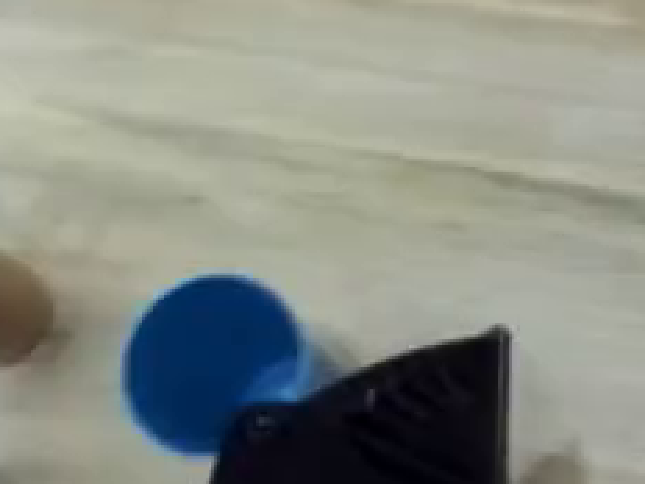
- closer one? the spot at pixel column 568, row 310 / the spot at pixel column 45, row 360
- The spot at pixel column 568, row 310.
- i need the depth for the spot at pixel column 501, row 168
Answer in m.
- Around 0.520 meters.
- Of the spot at pixel column 588, row 335 and the spot at pixel column 48, row 421, which has the smaller depth?
- The spot at pixel column 588, row 335.
- Where along the depth axis is the spot at pixel column 287, row 20, counting from the camera, in m?
- Around 0.590 meters.
